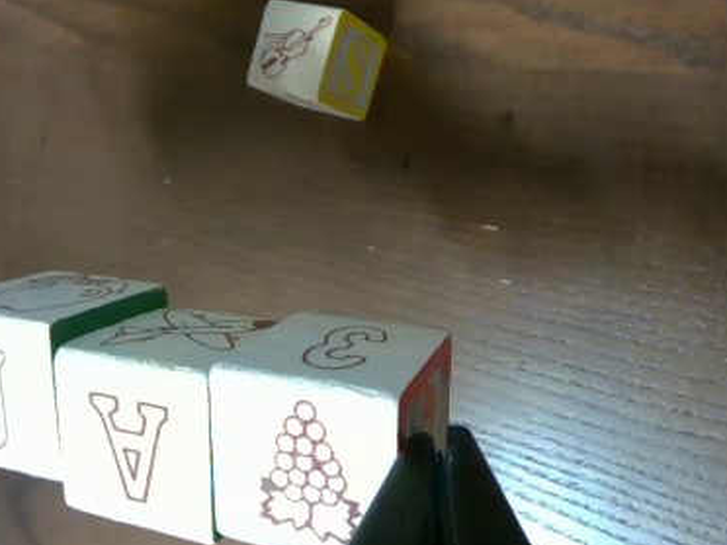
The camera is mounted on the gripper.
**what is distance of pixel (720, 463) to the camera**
16.1 centimetres

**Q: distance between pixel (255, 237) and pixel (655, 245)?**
14.4 centimetres

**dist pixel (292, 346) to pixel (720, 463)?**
12.5 centimetres

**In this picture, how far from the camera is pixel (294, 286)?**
23.6 centimetres

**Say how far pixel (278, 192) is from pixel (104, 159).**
10.1 centimetres

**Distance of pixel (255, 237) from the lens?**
24.7 centimetres

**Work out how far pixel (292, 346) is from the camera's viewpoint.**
10.8 centimetres

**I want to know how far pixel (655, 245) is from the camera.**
17.1 centimetres

